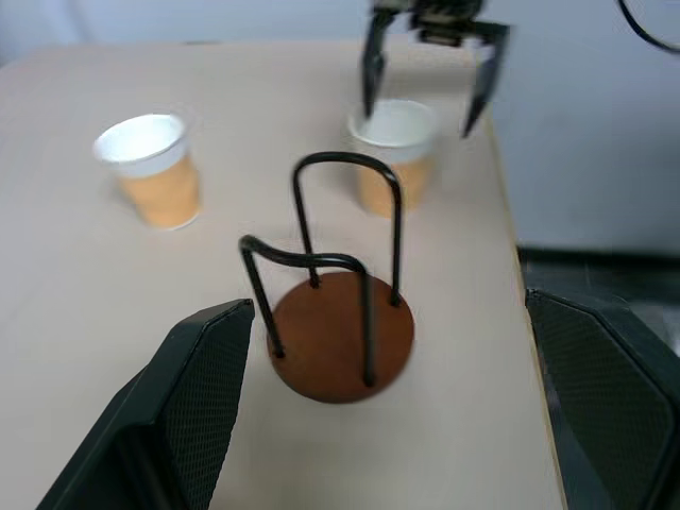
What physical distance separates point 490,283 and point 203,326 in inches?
10.82

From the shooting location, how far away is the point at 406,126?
1.124 ft

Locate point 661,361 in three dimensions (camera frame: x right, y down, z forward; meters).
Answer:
(0.051, 0.017, 0.065)

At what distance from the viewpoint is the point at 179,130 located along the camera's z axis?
0.355 m

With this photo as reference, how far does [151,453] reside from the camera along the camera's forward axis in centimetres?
6.0

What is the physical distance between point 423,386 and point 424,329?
4.1 cm

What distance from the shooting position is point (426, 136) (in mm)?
320

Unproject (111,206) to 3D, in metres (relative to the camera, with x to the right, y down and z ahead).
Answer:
(-0.220, -0.048, 0.399)

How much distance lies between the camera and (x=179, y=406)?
0.065m

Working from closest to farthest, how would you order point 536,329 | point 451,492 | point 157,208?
point 536,329, point 451,492, point 157,208

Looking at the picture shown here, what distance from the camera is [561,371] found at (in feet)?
0.291

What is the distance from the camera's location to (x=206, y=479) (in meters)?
0.072

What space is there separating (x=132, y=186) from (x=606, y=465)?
1.197ft

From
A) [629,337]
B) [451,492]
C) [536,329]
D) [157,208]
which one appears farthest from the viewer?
[157,208]

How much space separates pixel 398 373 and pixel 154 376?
216 millimetres

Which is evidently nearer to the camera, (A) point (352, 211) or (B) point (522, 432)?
(B) point (522, 432)

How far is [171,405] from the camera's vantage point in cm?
6.3

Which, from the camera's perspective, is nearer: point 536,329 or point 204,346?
point 204,346

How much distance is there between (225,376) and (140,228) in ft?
1.100

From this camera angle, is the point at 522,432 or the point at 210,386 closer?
the point at 210,386

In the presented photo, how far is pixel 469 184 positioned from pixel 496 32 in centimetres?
13.4

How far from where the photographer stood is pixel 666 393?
0.198ft

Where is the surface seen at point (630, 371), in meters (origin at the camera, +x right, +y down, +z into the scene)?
(0.047, 0.018, 0.066)
